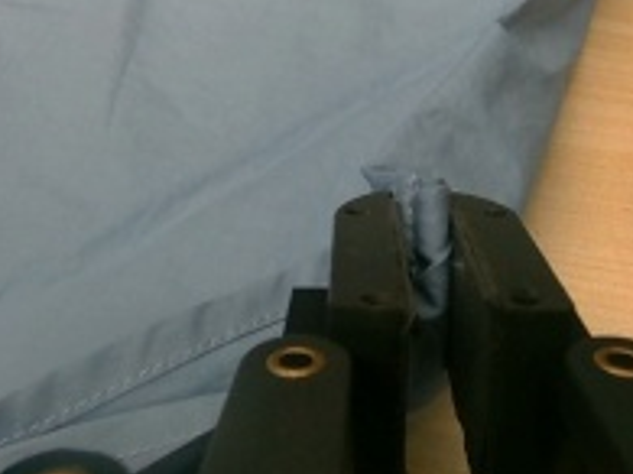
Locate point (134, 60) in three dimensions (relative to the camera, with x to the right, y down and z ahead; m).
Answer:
(-0.052, -0.051, 0.203)

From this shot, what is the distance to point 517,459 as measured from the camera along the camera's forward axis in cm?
7.8

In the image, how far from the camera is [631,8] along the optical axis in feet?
0.627

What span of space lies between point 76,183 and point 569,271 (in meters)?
0.120

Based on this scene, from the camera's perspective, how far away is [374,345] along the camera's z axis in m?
0.078

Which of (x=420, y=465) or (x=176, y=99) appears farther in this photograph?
(x=176, y=99)

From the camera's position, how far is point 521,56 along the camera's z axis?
0.175 m

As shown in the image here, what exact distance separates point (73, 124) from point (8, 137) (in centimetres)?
1.7

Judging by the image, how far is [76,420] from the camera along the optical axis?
0.135m

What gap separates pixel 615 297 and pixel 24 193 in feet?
0.463

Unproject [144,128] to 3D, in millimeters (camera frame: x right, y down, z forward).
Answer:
(-45, -29, 187)

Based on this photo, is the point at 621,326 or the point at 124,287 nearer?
the point at 621,326

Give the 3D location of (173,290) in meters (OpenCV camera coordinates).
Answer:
(-0.030, 0.011, 0.154)

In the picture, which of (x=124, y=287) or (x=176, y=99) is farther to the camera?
(x=176, y=99)

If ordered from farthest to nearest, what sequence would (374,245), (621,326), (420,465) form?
(621,326) > (420,465) > (374,245)

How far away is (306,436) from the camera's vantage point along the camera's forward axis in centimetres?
6.1

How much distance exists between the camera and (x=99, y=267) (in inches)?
6.47

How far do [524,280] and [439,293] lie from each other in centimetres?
1.5

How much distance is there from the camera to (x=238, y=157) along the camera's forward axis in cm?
17.8

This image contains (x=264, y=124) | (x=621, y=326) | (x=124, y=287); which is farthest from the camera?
(x=264, y=124)

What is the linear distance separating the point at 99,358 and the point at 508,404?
0.299 feet

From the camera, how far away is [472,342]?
8.1 cm

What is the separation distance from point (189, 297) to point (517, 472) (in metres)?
0.089
